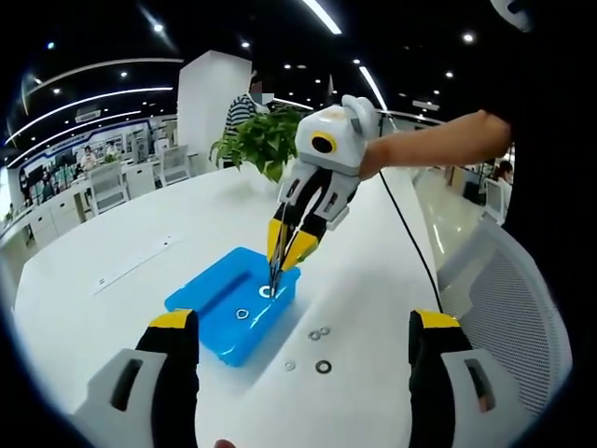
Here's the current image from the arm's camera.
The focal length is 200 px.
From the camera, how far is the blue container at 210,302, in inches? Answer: 10.3
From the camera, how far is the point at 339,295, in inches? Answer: 11.9
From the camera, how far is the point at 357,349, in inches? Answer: 8.3
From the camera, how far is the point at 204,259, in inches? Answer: 14.5
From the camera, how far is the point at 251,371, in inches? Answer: 7.0
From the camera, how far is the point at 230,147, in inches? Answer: 24.6
